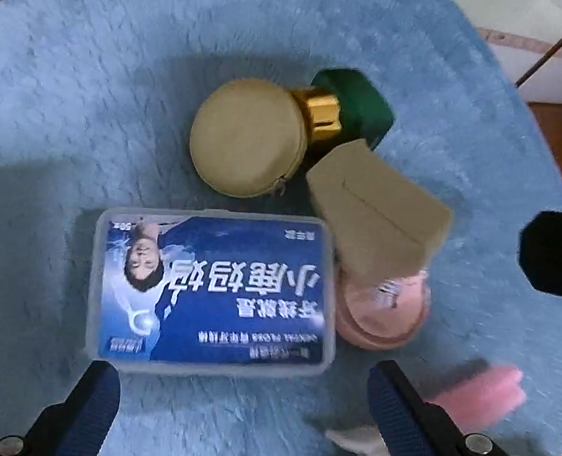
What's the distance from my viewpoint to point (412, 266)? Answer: around 137 mm
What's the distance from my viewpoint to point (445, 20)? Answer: around 254 mm
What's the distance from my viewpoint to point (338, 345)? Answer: around 163 mm
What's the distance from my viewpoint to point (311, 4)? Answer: around 227 mm
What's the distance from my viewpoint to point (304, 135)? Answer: around 158 mm
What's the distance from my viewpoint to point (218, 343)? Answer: around 123 mm
